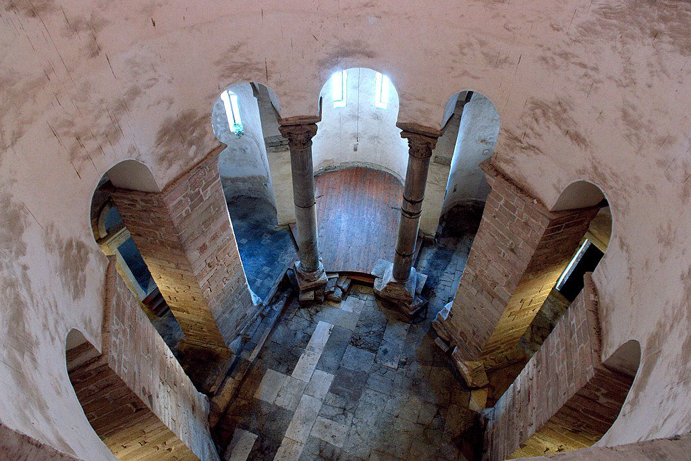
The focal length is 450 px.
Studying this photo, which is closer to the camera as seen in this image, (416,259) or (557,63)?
(557,63)

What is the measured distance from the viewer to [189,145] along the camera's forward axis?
5668 mm

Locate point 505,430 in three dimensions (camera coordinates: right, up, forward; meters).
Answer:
(2.24, -2.79, 6.27)

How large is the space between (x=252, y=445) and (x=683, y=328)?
6.32 metres

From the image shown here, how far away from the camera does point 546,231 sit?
5.43 meters

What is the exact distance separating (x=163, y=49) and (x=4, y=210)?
241 cm

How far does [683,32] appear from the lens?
11.1 feet

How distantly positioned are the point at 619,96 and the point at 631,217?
1102 mm

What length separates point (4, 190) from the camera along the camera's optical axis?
3289 millimetres

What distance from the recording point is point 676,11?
3414 millimetres

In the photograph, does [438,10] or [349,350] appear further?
[349,350]

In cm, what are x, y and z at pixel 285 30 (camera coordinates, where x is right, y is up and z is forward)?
(-73, 241, 540)

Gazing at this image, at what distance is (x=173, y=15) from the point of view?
15.3ft

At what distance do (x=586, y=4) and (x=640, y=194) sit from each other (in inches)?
70.4

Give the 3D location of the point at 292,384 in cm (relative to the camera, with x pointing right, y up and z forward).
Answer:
(-94, -273, 797)

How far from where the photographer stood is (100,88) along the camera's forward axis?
171 inches

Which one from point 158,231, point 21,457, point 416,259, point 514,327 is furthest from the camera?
point 416,259

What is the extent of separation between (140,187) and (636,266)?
17.7ft

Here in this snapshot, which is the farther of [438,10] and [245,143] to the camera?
[245,143]

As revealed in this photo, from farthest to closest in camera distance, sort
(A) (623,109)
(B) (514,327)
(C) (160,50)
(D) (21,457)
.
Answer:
(B) (514,327) > (C) (160,50) > (A) (623,109) > (D) (21,457)

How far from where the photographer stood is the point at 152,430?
5281 mm

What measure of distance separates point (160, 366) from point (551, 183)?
5.22 meters

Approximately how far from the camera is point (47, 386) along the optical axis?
298 cm
